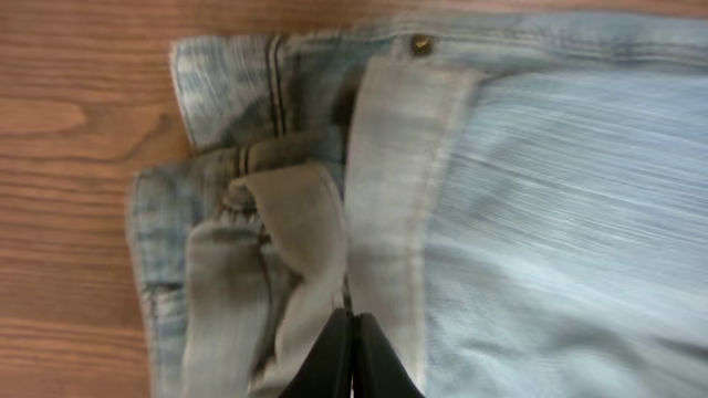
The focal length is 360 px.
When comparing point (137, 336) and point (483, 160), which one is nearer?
point (483, 160)

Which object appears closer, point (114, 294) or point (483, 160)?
point (483, 160)

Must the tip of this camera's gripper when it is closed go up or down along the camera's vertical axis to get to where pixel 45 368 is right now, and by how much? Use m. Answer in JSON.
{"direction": "down", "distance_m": 0.071}

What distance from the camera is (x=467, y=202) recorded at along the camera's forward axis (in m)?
0.162

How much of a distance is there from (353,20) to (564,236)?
0.136 metres

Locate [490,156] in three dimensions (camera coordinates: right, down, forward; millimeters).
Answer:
(59, -19, 156)

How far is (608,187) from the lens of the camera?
0.163 m

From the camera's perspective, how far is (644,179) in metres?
0.163

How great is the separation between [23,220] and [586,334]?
29.8 centimetres

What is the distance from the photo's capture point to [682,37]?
5.88 inches

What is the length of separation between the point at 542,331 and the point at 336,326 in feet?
0.466

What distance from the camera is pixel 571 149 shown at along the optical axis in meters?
0.157

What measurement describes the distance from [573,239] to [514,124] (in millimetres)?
62

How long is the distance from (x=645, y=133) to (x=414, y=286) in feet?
0.405

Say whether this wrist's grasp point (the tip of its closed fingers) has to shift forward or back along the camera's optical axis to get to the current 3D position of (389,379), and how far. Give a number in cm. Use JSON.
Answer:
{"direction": "back", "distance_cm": 3.6}

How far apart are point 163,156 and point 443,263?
0.145 metres

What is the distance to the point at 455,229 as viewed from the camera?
0.538 feet

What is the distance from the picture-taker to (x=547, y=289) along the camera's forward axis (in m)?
0.171

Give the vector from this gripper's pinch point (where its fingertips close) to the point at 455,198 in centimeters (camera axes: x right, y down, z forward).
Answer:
(4.6, -3.5, 6.6)

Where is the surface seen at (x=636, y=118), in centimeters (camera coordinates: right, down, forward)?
(12.4, -3.6, 15.6)

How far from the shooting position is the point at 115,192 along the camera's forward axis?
7.21 inches

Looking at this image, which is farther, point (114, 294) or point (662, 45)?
point (114, 294)

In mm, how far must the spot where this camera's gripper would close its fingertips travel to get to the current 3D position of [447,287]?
87

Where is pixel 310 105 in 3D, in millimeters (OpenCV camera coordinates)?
(-19, -41, 153)

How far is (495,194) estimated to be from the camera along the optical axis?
0.161 m
